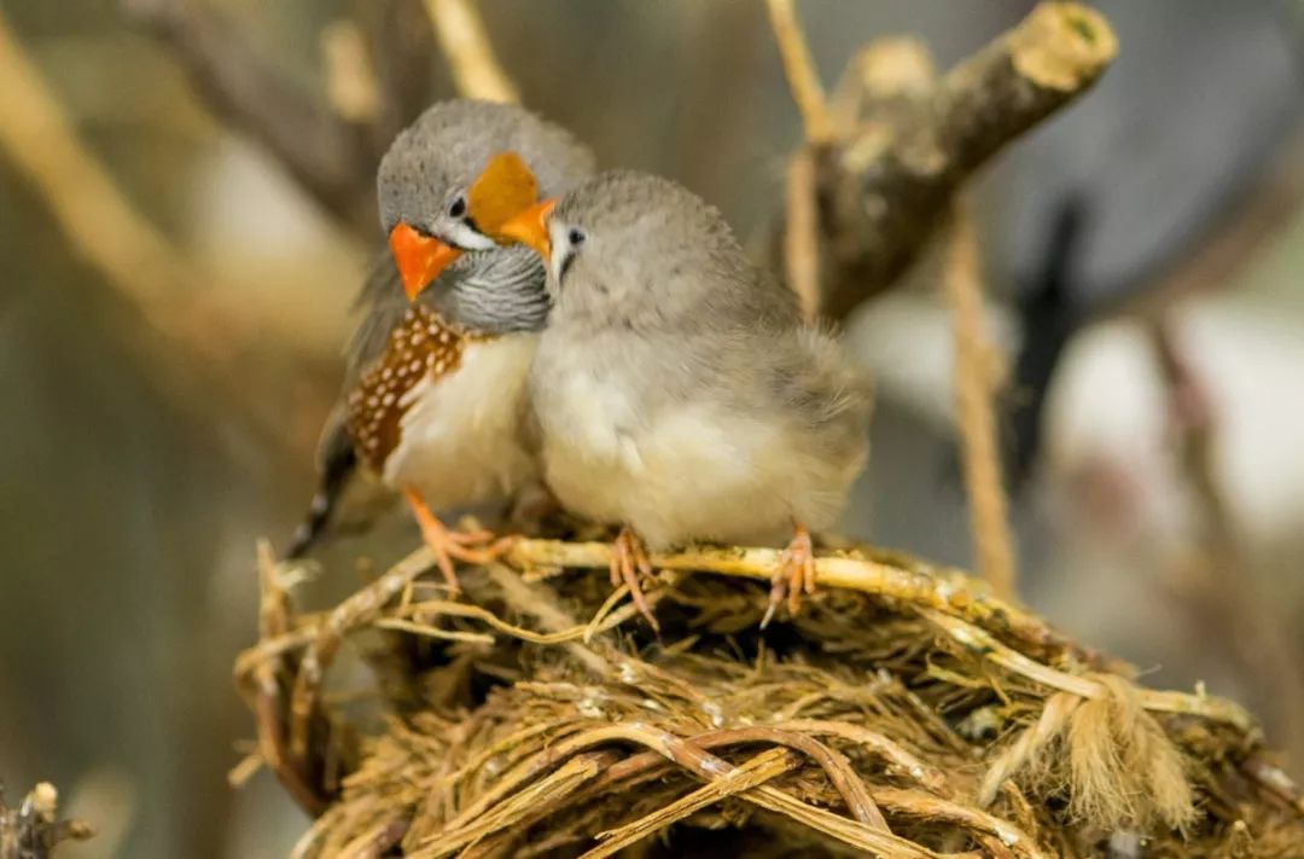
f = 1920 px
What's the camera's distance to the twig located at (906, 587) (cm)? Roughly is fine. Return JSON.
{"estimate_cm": 27}
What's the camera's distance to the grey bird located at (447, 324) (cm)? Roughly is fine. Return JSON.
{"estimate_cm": 31}
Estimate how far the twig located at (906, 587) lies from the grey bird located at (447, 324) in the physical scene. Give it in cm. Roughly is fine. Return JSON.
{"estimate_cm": 9}
